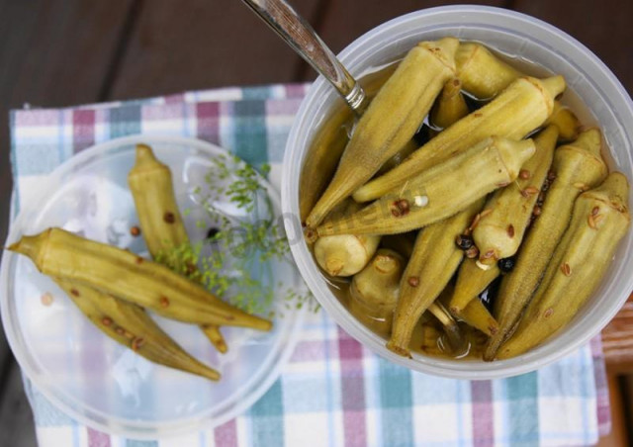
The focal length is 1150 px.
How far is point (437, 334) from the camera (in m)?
0.402
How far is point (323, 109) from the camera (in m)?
0.404
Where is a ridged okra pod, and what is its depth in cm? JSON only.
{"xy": [130, 279], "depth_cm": 44.0}
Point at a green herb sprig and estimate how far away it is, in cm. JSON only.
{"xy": [238, 240], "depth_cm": 45.2}
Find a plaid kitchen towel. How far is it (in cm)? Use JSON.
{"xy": [322, 352], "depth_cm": 45.6}
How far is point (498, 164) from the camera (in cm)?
37.9
